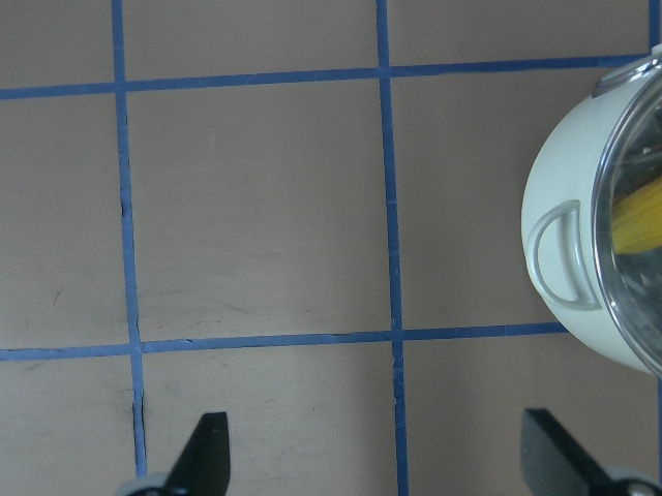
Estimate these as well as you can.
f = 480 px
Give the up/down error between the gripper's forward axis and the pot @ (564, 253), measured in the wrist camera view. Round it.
Move 4 cm up.
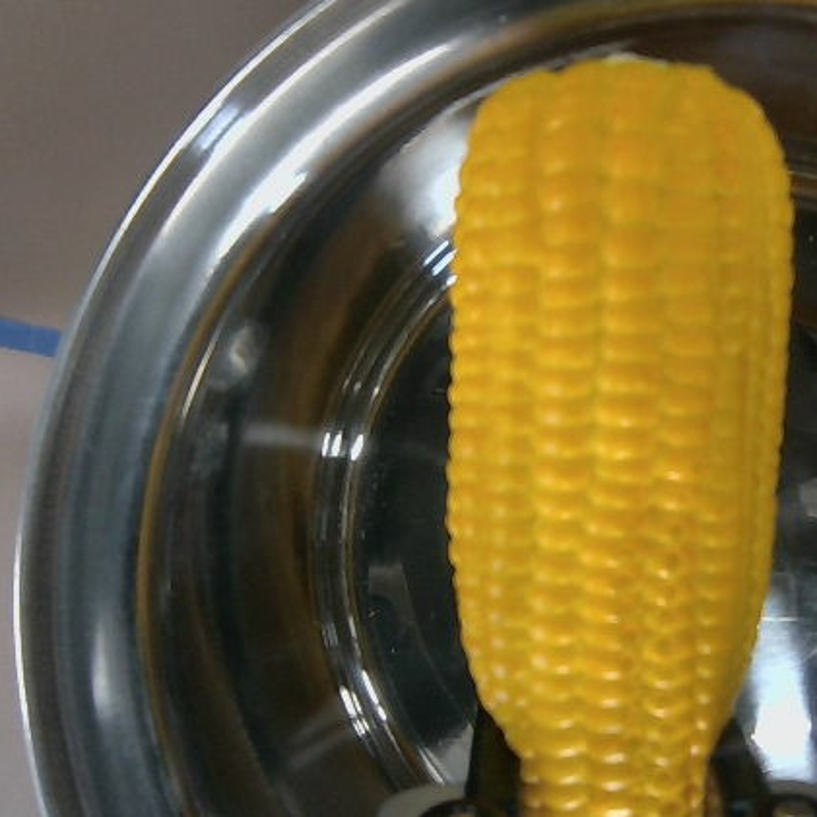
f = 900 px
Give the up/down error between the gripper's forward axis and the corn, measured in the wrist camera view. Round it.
Move 6 cm up.
